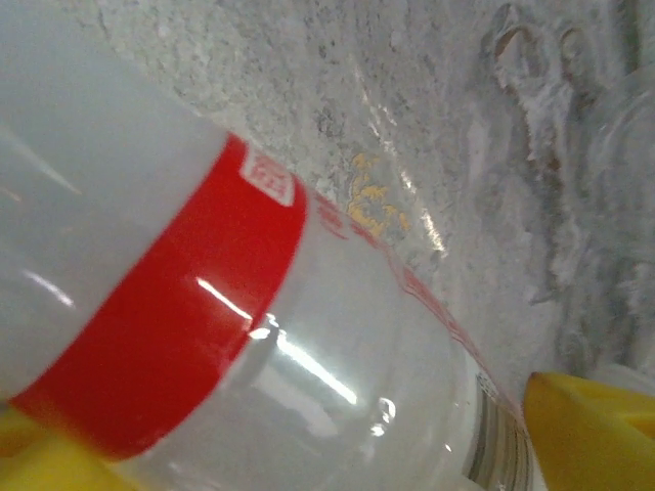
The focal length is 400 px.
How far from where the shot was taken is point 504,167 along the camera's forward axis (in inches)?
4.82

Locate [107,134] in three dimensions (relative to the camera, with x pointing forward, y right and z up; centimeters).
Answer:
(6.9, -3.9, 1.9)

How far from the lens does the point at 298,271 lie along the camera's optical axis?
67 millimetres

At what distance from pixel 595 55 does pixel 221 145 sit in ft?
0.41

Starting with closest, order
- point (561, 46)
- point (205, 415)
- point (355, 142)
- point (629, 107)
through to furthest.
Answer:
point (205, 415), point (355, 142), point (561, 46), point (629, 107)

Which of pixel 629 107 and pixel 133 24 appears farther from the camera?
pixel 629 107

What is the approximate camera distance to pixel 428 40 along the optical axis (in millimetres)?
98

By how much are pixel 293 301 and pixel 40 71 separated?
0.183 feet

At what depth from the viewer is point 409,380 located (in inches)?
2.91

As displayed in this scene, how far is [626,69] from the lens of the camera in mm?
136

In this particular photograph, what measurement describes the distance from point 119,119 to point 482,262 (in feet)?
0.36

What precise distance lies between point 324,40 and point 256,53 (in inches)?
0.63

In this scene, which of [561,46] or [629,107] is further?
[629,107]

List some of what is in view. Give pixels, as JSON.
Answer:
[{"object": "red label band", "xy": [185, 338]}]

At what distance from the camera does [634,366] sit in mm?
205

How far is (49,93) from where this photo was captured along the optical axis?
6.4cm

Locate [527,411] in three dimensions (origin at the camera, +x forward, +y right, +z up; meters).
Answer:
(0.095, 0.047, -0.040)

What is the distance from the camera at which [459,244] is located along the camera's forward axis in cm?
12.3
